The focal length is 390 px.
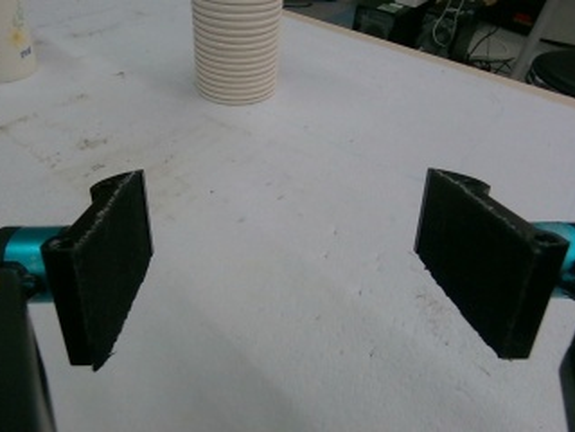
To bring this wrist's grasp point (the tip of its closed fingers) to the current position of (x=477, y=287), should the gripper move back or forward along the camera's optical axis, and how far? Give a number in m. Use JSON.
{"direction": "back", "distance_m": 0.019}

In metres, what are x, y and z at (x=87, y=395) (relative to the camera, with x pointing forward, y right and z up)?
(0.153, -0.083, -0.074)

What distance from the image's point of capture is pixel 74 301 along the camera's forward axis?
0.073m

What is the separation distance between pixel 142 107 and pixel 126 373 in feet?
0.750

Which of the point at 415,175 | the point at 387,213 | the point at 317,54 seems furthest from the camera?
the point at 317,54

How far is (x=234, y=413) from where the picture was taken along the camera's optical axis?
0.155m

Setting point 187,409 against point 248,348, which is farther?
point 248,348

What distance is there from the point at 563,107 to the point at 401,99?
14.4 cm

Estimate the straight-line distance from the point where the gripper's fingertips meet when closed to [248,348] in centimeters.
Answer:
8.3

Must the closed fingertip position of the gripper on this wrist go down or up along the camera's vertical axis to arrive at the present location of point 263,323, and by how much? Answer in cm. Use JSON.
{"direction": "down", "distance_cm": 4.2}

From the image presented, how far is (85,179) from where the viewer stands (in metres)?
0.246

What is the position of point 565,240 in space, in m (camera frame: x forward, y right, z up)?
(0.078, 0.052, -0.005)

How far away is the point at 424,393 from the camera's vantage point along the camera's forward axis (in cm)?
17.0

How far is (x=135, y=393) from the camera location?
0.156 metres

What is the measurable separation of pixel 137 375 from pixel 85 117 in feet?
0.733

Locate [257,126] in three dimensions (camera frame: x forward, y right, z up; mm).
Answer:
(308, -24, 70)

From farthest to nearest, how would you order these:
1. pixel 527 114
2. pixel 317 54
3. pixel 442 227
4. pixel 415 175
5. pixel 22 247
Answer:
pixel 317 54, pixel 527 114, pixel 415 175, pixel 442 227, pixel 22 247

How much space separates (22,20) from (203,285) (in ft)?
0.988

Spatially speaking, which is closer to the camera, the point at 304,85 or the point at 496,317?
the point at 496,317

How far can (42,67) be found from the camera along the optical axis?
0.354 meters

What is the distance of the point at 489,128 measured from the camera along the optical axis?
0.332m

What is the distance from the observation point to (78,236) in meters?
0.076

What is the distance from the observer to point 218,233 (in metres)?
0.224

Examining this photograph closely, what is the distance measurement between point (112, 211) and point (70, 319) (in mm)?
26

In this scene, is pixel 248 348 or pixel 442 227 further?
pixel 248 348

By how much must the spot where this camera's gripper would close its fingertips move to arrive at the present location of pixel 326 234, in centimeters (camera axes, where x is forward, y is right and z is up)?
(11.8, 2.3, -0.2)

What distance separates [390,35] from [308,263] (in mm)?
1569
